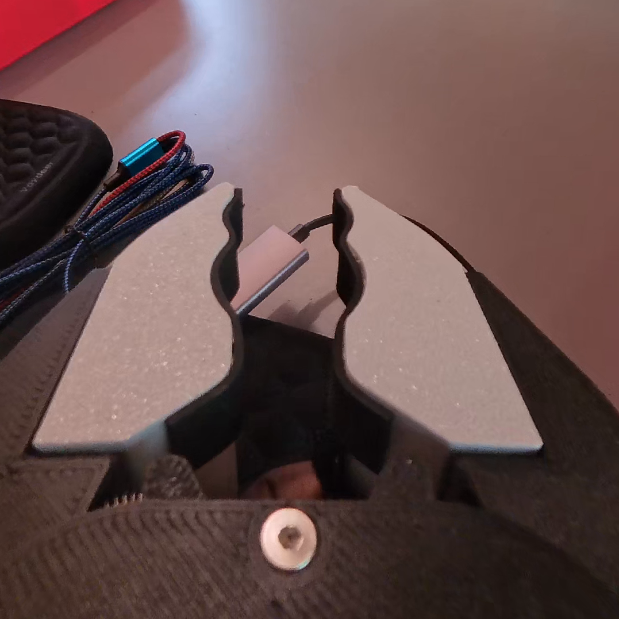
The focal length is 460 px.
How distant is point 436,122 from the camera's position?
26.3 cm

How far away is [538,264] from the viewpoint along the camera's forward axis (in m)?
0.209

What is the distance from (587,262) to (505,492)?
0.585 ft

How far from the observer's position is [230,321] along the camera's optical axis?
83 mm

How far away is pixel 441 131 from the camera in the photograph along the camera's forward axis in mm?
259

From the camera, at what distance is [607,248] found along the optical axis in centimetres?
21.0

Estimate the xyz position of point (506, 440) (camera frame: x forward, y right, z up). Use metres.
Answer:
(0.070, 0.027, -0.017)

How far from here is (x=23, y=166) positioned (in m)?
0.245

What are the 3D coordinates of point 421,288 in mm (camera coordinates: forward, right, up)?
(92, 22, 6)

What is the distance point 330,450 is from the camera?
0.524 feet

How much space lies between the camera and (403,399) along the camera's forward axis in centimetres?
7.4

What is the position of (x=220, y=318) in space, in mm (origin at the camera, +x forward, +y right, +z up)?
(84, -16, 0)

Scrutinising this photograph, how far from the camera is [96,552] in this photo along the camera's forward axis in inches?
2.12
